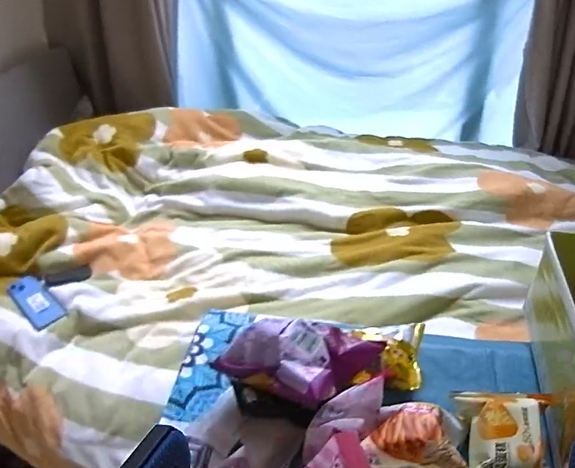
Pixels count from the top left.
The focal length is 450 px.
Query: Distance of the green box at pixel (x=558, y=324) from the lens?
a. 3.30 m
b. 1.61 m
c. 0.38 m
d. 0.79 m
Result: c.
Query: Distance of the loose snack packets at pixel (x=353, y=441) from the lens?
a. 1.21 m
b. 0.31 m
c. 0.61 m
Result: b.
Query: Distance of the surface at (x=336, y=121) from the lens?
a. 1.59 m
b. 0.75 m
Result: a.
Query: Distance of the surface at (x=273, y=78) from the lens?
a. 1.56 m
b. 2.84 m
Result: a.
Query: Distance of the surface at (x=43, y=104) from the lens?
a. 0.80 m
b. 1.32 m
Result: b.
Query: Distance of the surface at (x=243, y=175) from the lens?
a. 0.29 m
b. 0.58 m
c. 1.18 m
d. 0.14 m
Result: c.
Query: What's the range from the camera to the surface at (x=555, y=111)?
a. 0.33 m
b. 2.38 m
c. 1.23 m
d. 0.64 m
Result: c.
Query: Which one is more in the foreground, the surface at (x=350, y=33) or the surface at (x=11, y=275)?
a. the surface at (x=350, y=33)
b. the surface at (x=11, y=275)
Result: b.
